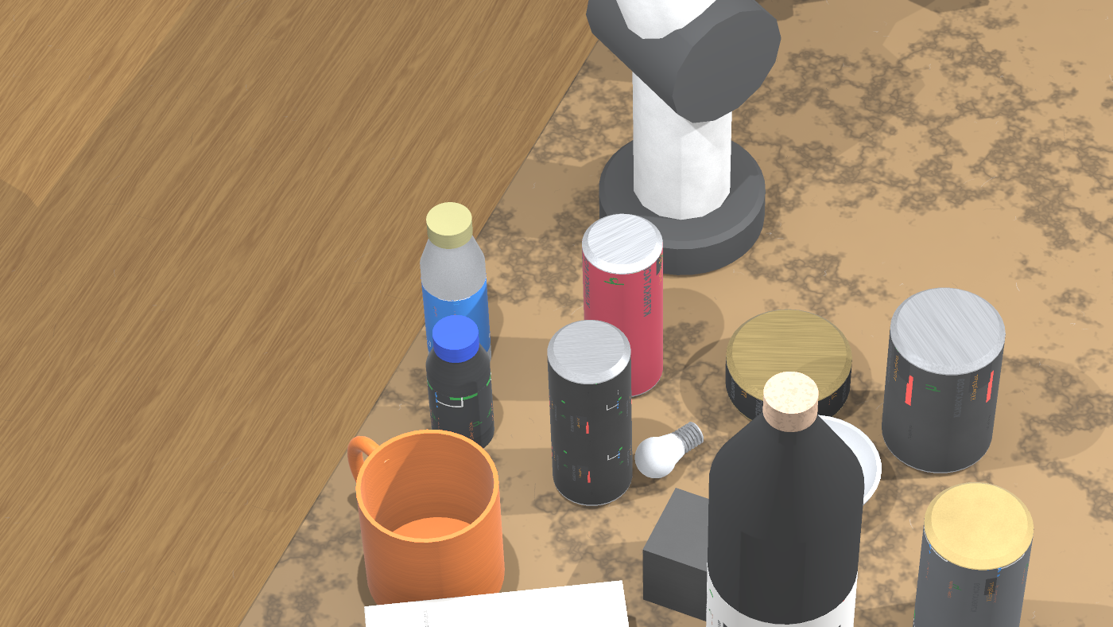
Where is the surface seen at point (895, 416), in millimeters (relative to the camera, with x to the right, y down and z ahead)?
(223, 68, 1959)

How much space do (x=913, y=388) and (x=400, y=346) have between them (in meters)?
1.035

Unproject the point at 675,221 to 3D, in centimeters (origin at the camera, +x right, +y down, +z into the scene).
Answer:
(8.3, -6.4, 209.0)

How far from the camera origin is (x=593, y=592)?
187.9 cm

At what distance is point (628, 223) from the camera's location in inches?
76.95

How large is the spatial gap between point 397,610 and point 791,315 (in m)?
0.355

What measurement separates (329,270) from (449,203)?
100.0cm

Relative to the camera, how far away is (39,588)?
2.705 m

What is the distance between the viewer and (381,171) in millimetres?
3040

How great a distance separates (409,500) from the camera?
6.377 ft

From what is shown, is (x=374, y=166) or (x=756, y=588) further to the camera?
(x=374, y=166)

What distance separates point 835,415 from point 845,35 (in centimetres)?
37.3

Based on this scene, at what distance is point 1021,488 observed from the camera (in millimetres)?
1971

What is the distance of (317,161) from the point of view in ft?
10.014

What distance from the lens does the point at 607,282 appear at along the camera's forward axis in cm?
194.0

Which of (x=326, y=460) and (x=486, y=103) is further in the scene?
(x=486, y=103)
